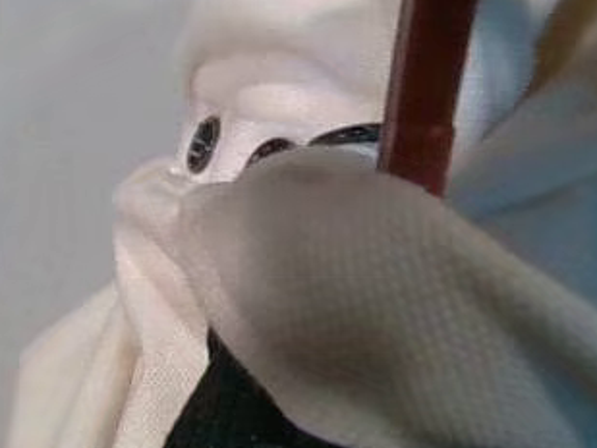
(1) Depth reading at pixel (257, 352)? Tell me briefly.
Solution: Roughly 64 mm.
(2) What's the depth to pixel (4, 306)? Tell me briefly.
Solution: Pixel (4, 306) sits about 243 mm away.
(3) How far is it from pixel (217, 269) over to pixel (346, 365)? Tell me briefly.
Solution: About 14 mm apart.
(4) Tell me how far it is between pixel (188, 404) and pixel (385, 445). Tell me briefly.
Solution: 17 mm or so.
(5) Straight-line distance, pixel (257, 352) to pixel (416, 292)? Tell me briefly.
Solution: It comes to 14 mm.
